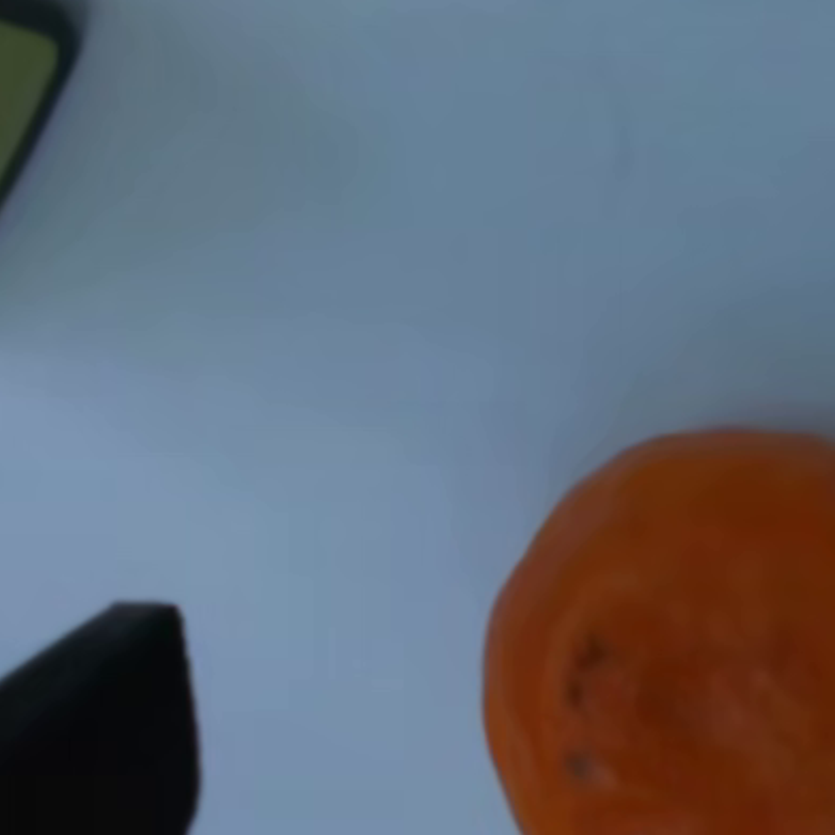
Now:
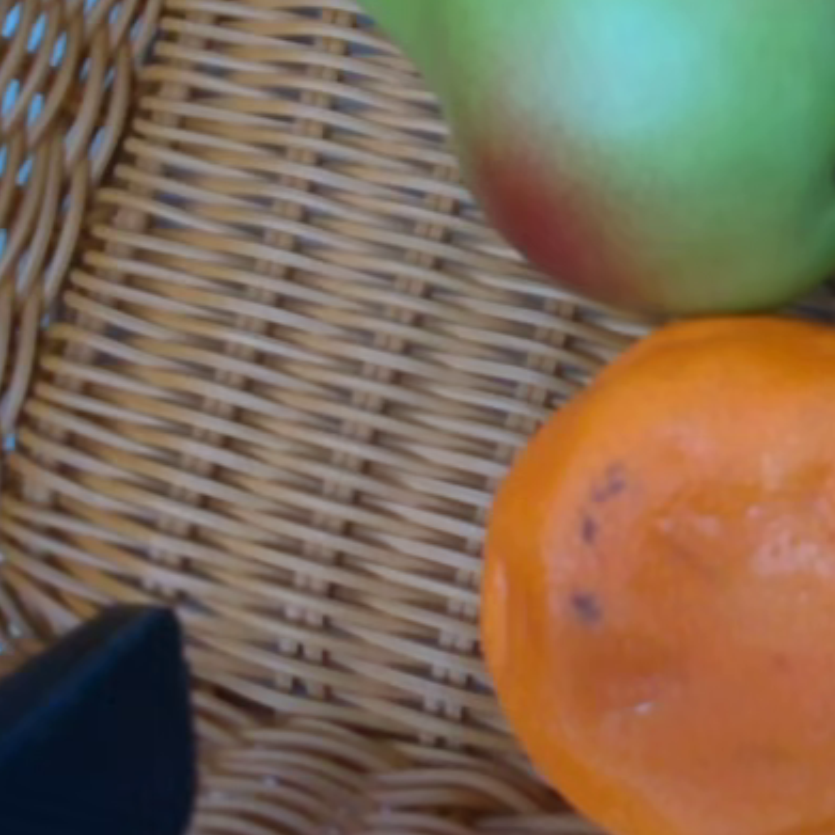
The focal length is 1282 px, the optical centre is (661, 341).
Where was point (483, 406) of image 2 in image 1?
out of view
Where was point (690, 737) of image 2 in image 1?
out of view
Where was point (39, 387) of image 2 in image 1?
out of view
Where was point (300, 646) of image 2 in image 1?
out of view
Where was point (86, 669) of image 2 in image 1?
on the gripper
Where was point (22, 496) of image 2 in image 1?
out of view
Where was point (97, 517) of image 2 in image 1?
out of view
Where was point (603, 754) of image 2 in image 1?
out of view
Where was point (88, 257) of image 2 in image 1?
out of view
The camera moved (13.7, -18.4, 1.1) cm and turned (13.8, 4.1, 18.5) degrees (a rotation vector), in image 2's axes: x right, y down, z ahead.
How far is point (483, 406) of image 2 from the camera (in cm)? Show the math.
Same point in image 1: out of view, so can't triangulate
Estimated depth ≈ 20.8 cm
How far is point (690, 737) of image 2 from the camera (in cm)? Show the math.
Same point in image 1: out of view, so can't triangulate
Estimated depth ≈ 14.6 cm
